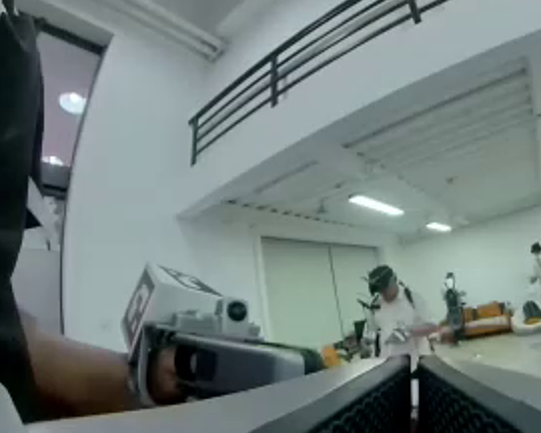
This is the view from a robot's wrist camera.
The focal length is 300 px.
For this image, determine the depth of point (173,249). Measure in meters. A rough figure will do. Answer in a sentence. Measured from the camera, point (173,249) is 3.6 m away.
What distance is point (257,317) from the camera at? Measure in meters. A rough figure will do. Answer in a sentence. In camera coordinates, point (257,317) has a depth of 4.1 m.
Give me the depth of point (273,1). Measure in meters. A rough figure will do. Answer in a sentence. Relative to the camera, point (273,1) sits at a depth of 3.6 m.
